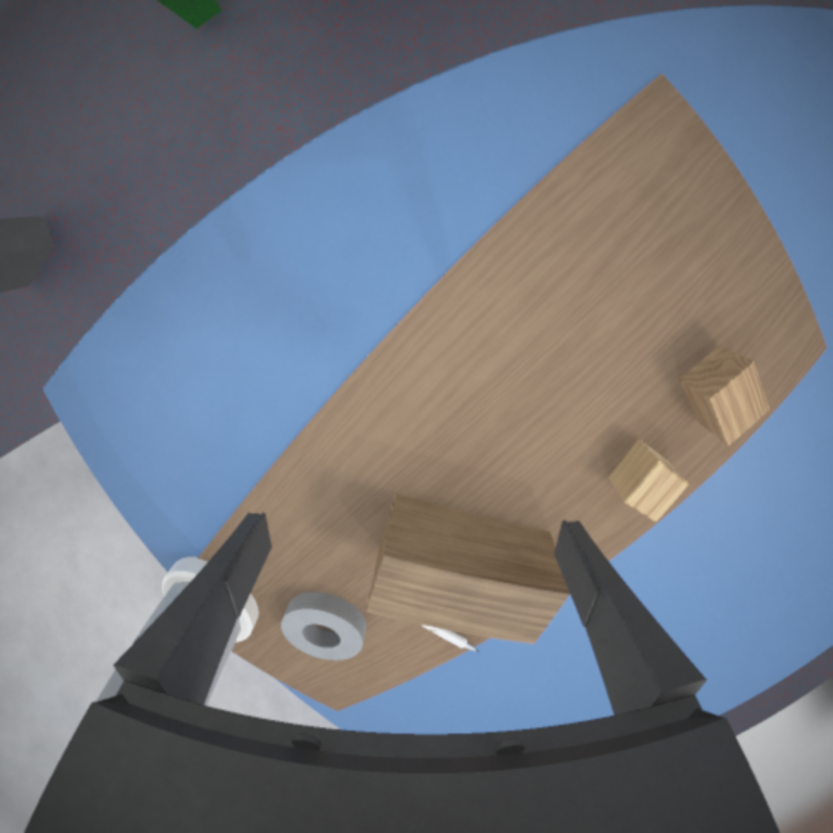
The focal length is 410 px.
<question>Can you tell which is nearer the fingertips, the roll of tape seen at (330, 616) or the cube seen at (647, 481)?</question>
<answer>cube</answer>
<question>In the gripper's frame, what's the up/down move from the current aim to pixel (732, 545) in millimeters? Number only. Use signs: + is up.</question>
<answer>-113</answer>
<question>Tool tip moves 100 mm along its heading. Still short of the block seen at (466, 573) afterwards? Write 1 for yes and 0 for no.</question>
<answer>0</answer>
<question>Please check if the fingers are aligned to the block seen at (466, 573) within 48 mm. Write 1 for yes and 0 for no.</question>
<answer>0</answer>
<question>How should the TCP move, along its own three axes, to reach the cube seen at (725, 393) in millimeters? Number only. Count right and up and forward as positive.</question>
<answer>(167, 28, 71)</answer>
<question>am I lined up on pixel (518, 438) to within 30 mm
Write 1 for yes and 0 for no.</question>
<answer>0</answer>
<question>From the wrist camera view, is pixel (677, 116) on the gripper's left side? Write 1 for yes and 0 for no.</question>
<answer>0</answer>
